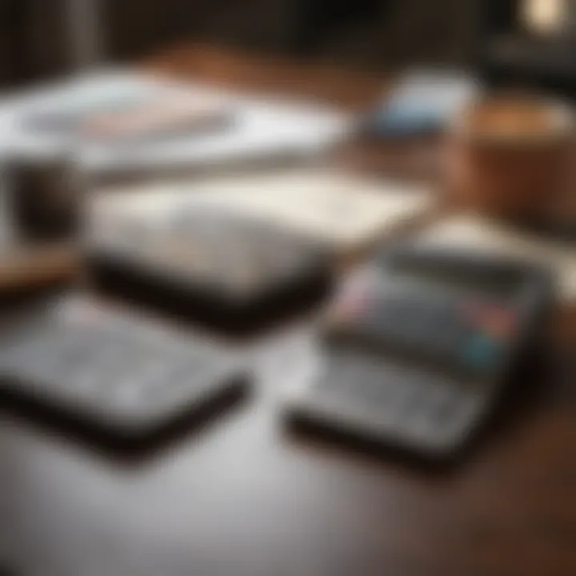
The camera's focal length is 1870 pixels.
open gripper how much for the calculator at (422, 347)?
About 0.096 meters across.

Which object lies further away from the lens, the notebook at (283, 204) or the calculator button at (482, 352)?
It would be the notebook.

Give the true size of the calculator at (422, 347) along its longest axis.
around 0.142 meters

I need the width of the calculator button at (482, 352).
Approximately 0.016 meters.

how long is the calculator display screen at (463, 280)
I'd put the calculator display screen at (463, 280) at 0.063 meters.

